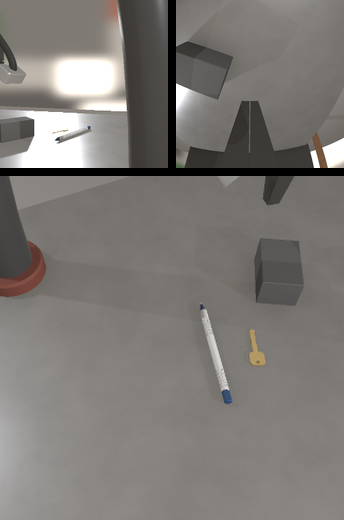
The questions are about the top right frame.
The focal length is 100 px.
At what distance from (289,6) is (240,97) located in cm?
17.4

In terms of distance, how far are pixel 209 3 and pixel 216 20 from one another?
29mm

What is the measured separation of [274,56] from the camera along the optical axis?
14.2 centimetres

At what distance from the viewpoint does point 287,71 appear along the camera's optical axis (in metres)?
0.16

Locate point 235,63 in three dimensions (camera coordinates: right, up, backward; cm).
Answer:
(-3.7, 3.1, -14.5)

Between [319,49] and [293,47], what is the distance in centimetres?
4.9

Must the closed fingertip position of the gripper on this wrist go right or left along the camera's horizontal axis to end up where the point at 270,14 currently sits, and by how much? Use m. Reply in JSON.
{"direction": "right", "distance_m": 0.025}

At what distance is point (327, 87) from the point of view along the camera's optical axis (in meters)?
0.19

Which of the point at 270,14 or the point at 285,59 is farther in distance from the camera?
the point at 285,59

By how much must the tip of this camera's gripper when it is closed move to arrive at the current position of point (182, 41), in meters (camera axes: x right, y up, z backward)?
(-0.110, 0.089, -0.021)

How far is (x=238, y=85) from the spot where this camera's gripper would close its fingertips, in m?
0.09

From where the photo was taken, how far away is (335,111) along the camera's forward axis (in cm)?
141.6

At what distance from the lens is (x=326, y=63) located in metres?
0.15

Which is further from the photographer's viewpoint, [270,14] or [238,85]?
[238,85]

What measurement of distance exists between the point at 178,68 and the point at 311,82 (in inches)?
8.62

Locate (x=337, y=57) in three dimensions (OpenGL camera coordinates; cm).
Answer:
(15.2, 4.9, -14.7)

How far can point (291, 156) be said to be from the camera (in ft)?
1.27

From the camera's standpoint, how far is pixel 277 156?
39.7cm

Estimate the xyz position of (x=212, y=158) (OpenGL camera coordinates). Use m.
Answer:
(-0.242, -0.408, -0.383)

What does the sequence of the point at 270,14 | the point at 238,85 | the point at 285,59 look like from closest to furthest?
1. the point at 270,14
2. the point at 285,59
3. the point at 238,85

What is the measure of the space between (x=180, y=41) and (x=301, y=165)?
24.09 inches

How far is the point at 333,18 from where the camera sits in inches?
4.15

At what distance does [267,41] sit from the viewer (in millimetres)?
128

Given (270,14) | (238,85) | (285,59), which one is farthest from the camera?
(238,85)

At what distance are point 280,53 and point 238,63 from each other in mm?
65
